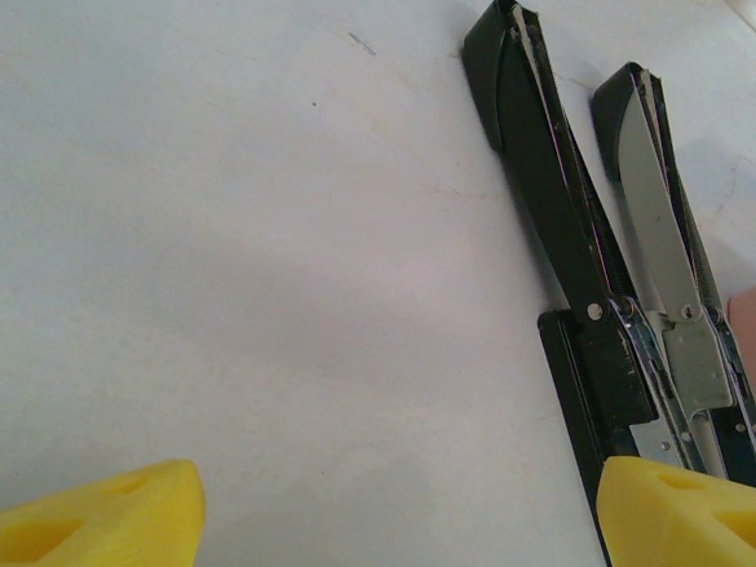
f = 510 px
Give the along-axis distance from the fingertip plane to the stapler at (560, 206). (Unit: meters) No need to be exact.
0.12
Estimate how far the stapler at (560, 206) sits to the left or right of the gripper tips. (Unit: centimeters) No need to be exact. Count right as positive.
+6
